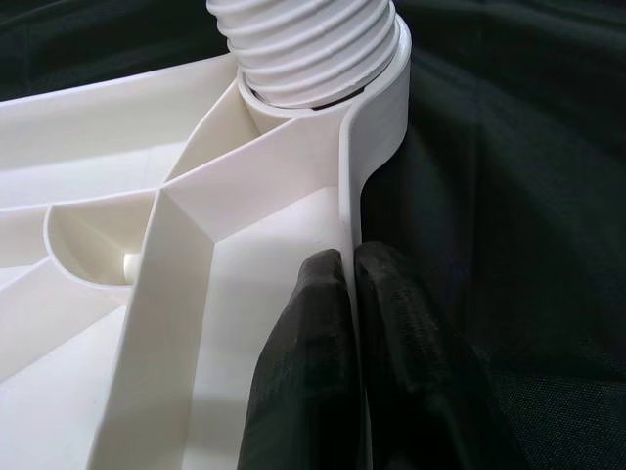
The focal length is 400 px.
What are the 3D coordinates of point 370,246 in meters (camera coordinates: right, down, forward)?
(0.012, 0.003, 0.090)

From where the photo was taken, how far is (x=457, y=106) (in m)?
0.173

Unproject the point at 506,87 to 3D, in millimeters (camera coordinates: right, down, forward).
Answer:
(83, -63, 172)

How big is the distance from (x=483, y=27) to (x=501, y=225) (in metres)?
0.111

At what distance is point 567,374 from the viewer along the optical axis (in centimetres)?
11.0

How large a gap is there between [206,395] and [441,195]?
10.9cm

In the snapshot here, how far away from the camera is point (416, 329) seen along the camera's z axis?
6.1cm

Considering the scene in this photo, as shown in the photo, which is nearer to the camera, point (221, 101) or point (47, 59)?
point (221, 101)

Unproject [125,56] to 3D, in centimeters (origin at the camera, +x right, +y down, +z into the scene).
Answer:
(-12.8, -11.9, 26.6)

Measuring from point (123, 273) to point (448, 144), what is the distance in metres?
0.142

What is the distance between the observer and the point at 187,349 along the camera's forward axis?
0.136m

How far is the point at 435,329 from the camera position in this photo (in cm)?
6.1

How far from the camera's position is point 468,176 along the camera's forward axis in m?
0.153

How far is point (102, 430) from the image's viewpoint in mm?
94

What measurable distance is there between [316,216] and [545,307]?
0.083 m

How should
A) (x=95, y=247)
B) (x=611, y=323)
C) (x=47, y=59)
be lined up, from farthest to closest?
(x=47, y=59)
(x=95, y=247)
(x=611, y=323)

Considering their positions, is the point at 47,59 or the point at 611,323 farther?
the point at 47,59

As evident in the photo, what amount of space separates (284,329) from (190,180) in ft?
0.312

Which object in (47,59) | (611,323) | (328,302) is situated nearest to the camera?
(328,302)

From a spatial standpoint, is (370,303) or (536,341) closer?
(370,303)

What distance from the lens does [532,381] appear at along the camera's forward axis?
11.1 cm

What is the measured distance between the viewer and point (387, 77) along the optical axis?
0.425ft

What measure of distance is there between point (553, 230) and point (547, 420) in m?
0.061
